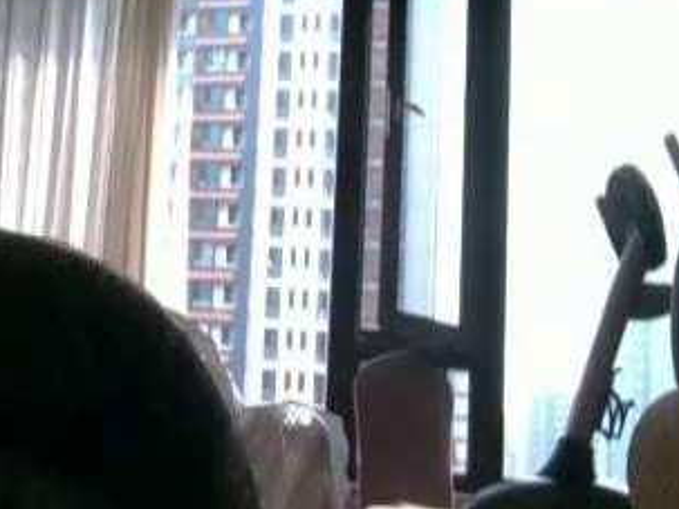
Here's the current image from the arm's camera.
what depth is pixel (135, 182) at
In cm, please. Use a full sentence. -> Measured from the camera, pixel (135, 182) is 311 cm away.
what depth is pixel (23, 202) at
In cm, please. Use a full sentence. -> Measured from the camera, pixel (23, 202) is 314 cm away.
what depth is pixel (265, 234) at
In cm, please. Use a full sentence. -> Measured from the camera, pixel (265, 234) is 331 cm away.
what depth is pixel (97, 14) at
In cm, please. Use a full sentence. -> Measured from the camera, pixel (97, 14) is 330 cm away.
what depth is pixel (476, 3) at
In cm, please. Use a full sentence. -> Measured from the camera, pixel (476, 3) is 358 cm away.
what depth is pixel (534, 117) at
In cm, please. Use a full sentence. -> Measured from the camera, pixel (534, 117) is 352 cm away.
